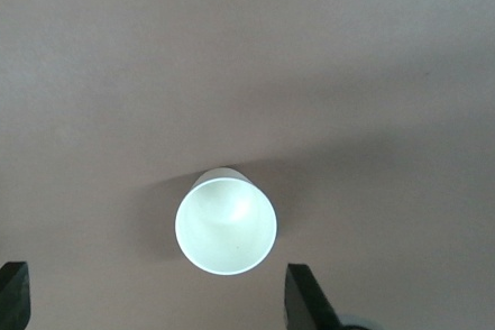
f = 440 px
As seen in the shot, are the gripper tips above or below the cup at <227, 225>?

Below

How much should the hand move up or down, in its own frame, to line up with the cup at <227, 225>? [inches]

Down 2.1 in

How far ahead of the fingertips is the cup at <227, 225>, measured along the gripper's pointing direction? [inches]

9.4 in

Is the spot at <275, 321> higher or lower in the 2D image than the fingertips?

Lower

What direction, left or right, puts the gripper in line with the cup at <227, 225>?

Right

